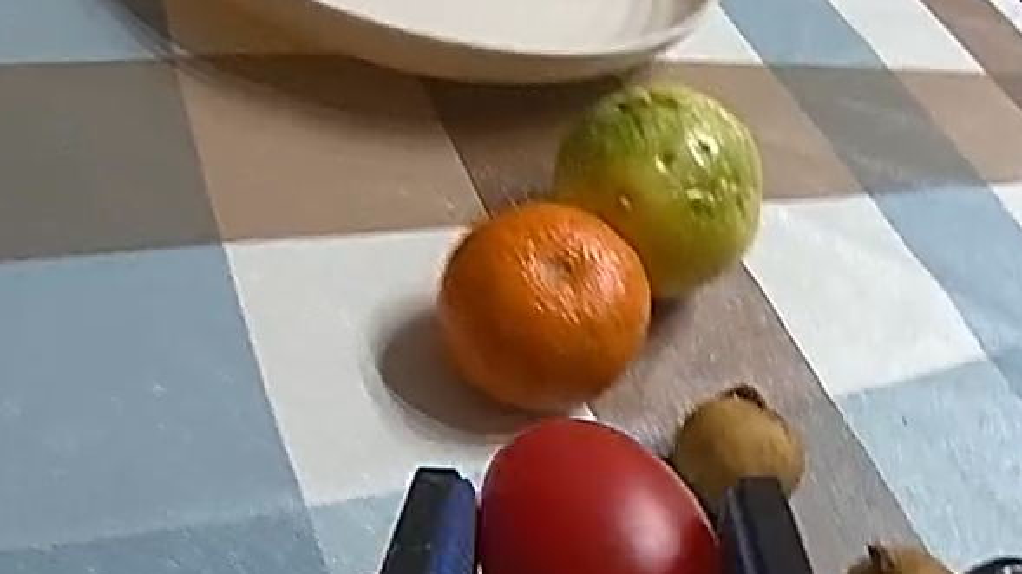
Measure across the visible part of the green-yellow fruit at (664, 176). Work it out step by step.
True size ≈ 4.7 cm
Edge pixels: (592, 105), (745, 256)
Size in the image = sqrt((745 - 592)^2 + (256 - 105)^2) = 215 px
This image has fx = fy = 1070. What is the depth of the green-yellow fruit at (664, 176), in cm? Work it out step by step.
Distance from the camera = focal length * true size / size in the image = 1070 * 4.7 / 215 = 23.4 cm
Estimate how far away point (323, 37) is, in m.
0.256
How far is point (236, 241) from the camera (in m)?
0.221
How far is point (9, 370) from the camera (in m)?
0.177
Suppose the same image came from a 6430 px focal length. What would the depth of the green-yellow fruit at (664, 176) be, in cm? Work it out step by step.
Distance from the camera = focal length * true size / size in the image = 6430 * 4.7 / 215 = 140.6 cm
